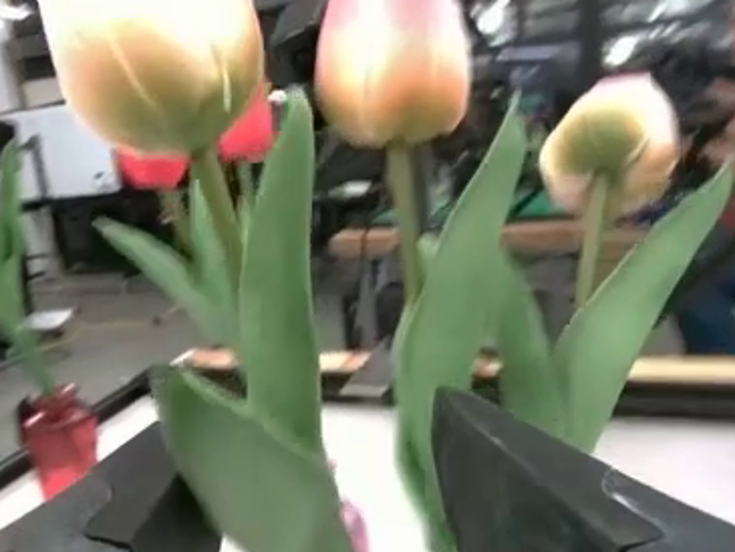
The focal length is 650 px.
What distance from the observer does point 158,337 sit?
402.3 cm

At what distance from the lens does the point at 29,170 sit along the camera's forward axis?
3.879m

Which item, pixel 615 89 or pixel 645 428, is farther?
pixel 645 428

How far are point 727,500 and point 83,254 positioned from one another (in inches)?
220.91

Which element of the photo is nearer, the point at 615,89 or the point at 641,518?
the point at 641,518

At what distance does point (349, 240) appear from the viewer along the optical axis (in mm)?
2050

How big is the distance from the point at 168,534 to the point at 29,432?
0.467 m

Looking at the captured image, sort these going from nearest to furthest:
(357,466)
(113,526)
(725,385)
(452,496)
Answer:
(113,526)
(452,496)
(357,466)
(725,385)

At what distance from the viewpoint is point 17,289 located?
0.417 meters

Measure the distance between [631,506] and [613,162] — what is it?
0.135 meters

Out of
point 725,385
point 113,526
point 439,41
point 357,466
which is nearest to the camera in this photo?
point 113,526

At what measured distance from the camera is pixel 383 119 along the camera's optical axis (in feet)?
0.493

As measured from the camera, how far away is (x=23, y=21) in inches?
184.60

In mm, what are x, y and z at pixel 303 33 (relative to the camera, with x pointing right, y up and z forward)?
(-45, 164, 446)

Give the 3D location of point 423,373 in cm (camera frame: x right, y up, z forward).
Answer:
(1.3, -2.4, 16.4)

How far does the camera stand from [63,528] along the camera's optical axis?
5.6cm

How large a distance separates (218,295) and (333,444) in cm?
39.8

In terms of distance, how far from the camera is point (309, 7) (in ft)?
1.478

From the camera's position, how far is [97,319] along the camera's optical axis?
4.530m

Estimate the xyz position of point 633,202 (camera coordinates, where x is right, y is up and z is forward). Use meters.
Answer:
(0.072, 0.020, 0.193)

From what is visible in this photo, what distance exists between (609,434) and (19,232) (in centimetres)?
54.8

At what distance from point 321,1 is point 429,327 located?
34.7cm
